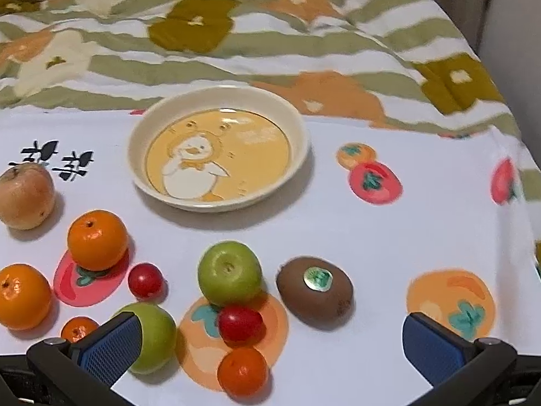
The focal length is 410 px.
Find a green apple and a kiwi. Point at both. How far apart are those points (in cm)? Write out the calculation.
Green apple: at (228, 274), depth ≈ 31.3 cm
Kiwi: at (316, 289), depth ≈ 31.0 cm
Offset across the image ≈ 6.9 cm
Depth offset = 31.3 − 31.0 = 0.3 cm
Distance = √(offset across the image² + depth offset²) = √(6.9² + 0.3²) = 6.9 cm
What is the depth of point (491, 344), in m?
0.085
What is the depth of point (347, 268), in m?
0.364
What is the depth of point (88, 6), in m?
1.186
